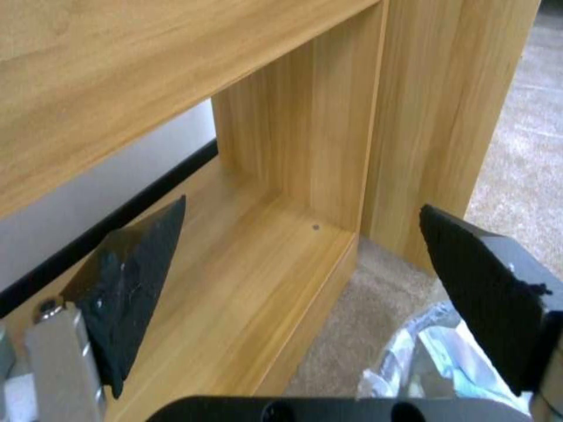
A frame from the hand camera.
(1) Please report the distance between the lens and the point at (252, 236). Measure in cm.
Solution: 54.6 centimetres
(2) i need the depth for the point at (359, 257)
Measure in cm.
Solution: 63.2 centimetres
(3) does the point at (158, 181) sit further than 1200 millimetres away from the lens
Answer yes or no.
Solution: No
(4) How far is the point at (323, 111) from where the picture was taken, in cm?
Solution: 49.3 centimetres
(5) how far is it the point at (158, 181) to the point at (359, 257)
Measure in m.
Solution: 0.489 metres
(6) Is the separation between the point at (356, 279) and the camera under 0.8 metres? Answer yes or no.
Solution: Yes
